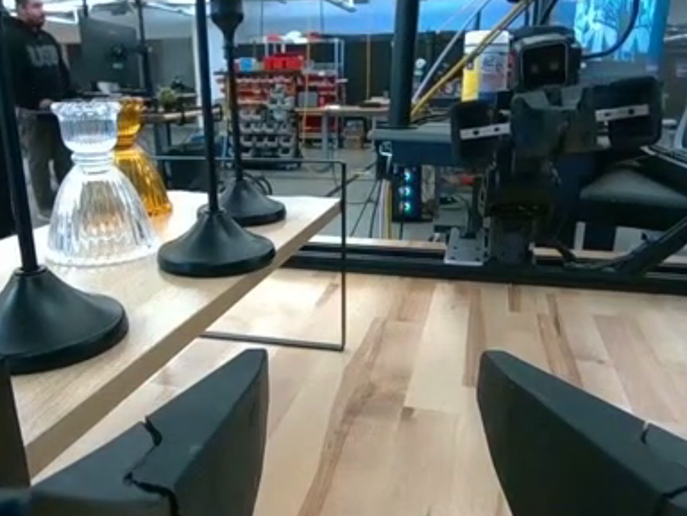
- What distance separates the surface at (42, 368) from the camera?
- 22.8 cm from the camera.
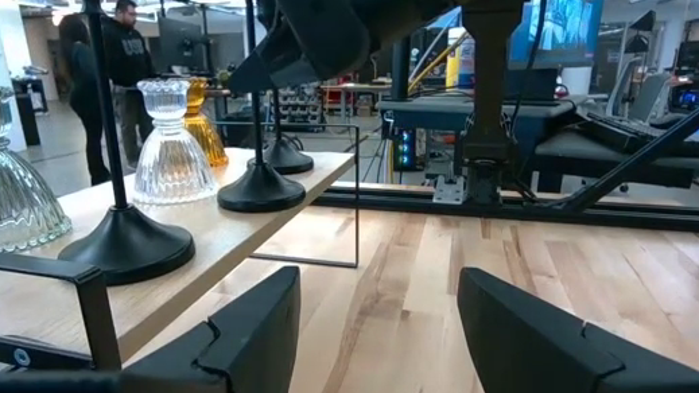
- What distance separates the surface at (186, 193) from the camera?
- 35.8 cm from the camera.
